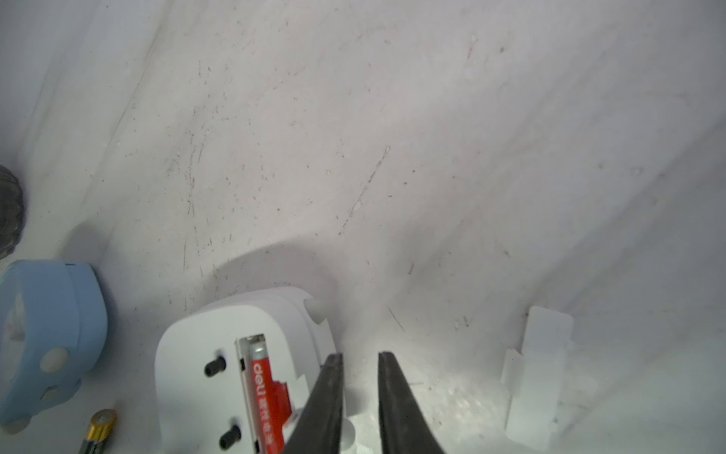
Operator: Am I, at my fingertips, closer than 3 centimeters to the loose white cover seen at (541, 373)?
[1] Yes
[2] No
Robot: 2
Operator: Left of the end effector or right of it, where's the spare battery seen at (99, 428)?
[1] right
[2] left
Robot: 2
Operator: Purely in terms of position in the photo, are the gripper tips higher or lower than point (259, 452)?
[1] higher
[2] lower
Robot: 1
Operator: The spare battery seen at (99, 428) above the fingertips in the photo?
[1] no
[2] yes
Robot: 1
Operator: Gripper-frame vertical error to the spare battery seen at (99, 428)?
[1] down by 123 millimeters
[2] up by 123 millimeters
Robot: 1
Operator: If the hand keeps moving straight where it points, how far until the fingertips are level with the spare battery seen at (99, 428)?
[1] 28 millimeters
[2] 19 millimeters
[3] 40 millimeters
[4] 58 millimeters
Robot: 3
